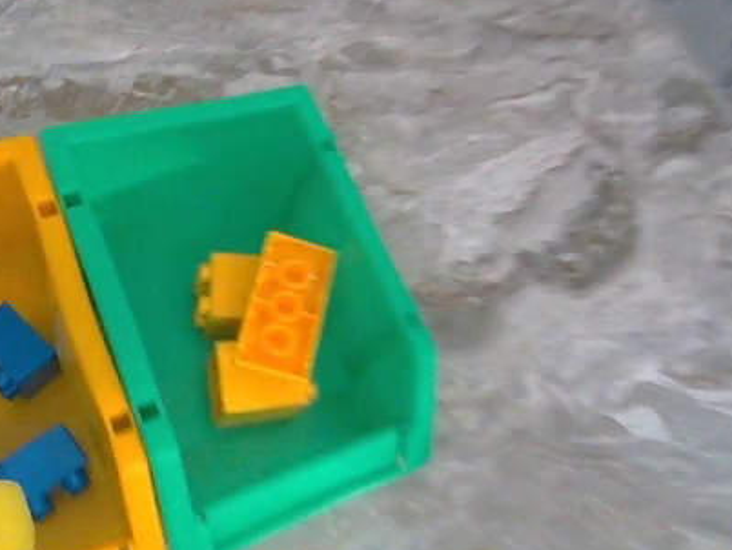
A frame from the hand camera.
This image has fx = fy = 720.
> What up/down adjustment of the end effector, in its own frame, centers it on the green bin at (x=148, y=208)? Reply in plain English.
The up/down move of the end effector in its own frame that lines it up with the green bin at (x=148, y=208) is 0.062 m down.
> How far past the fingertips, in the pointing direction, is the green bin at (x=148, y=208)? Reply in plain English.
The fingertips would draw even with the green bin at (x=148, y=208) after a forward move of 0.263 m.
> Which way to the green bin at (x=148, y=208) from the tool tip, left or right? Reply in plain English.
For alignment with the green bin at (x=148, y=208), the direction of travel is left.
